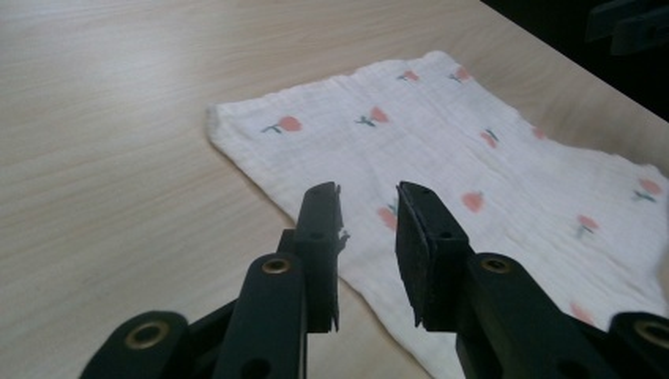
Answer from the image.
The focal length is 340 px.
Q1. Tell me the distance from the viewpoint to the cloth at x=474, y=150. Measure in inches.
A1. 11.4 inches.

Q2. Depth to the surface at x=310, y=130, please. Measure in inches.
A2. The camera is 9.7 inches from the surface at x=310, y=130.

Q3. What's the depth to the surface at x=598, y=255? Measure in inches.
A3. Depth: 10.0 inches.

